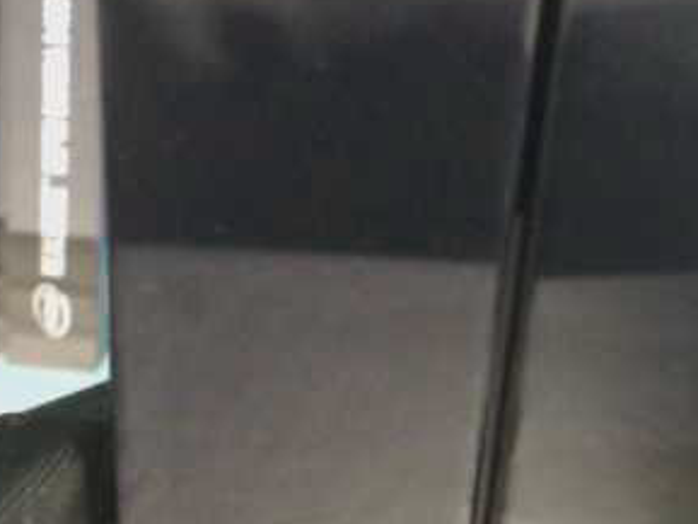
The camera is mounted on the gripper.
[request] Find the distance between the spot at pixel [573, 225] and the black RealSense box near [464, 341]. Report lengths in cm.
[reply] A straight line from the spot at pixel [573, 225] to the black RealSense box near [464, 341] would be 1.2 centimeters long.
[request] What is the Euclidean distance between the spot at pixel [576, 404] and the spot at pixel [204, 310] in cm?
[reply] distance from the spot at pixel [576, 404] to the spot at pixel [204, 310] is roughly 2.9 centimeters
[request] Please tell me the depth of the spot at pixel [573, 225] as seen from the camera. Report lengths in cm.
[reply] The camera is separated from the spot at pixel [573, 225] by 11.1 centimeters.
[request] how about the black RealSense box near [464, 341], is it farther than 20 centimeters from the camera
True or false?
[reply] False
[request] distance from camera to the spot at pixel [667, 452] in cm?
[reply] In this image, the depth of the spot at pixel [667, 452] is roughly 12.1 centimeters.
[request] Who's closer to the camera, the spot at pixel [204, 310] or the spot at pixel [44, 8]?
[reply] For the spot at pixel [204, 310] versus the spot at pixel [44, 8], closer to the camera is the spot at pixel [204, 310].
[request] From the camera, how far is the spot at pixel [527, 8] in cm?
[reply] From the viewpoint of this photo, the spot at pixel [527, 8] is 10.0 centimeters away.
